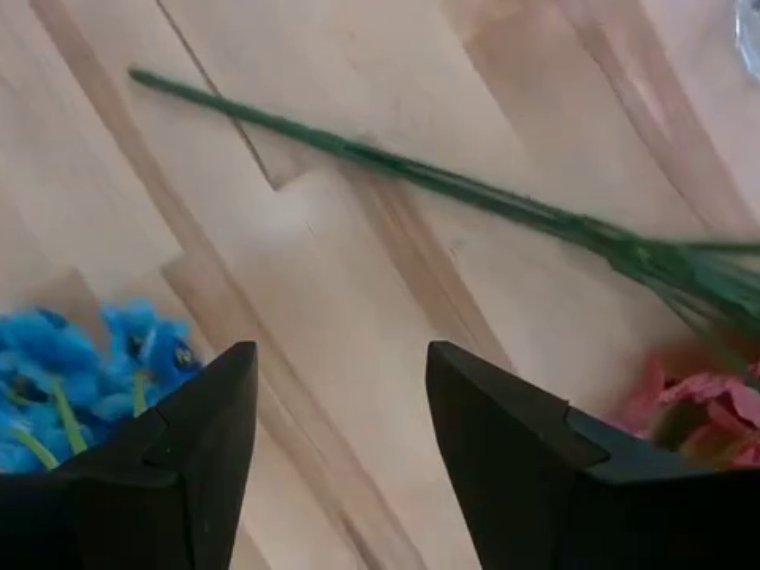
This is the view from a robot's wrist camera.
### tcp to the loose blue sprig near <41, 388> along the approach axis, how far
Approximately 56mm.

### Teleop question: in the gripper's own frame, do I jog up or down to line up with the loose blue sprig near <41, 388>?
Down.

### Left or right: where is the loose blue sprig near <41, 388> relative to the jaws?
Left.

